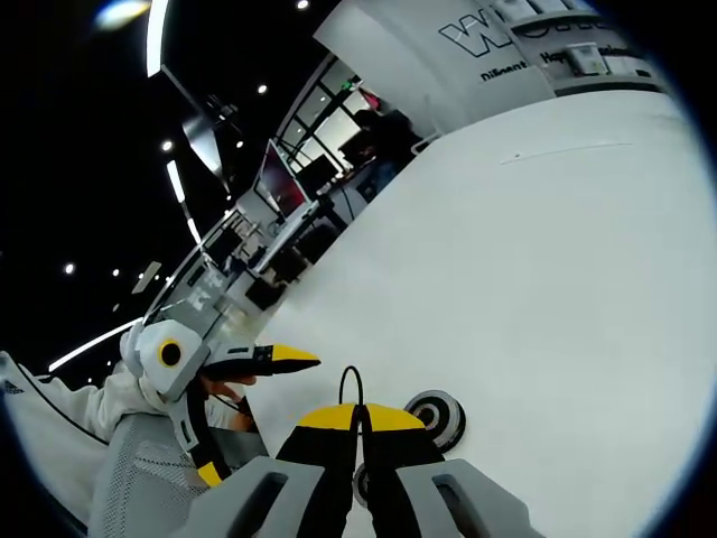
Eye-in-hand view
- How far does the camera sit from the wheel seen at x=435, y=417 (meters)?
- 0.12 meters.
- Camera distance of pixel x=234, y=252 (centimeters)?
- 324 centimeters.
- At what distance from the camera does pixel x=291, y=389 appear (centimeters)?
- 28 centimeters.
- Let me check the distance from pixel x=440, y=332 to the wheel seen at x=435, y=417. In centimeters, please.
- 9 centimeters.
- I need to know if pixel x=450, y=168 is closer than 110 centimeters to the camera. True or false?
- True.
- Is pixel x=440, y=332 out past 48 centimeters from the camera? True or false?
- False.
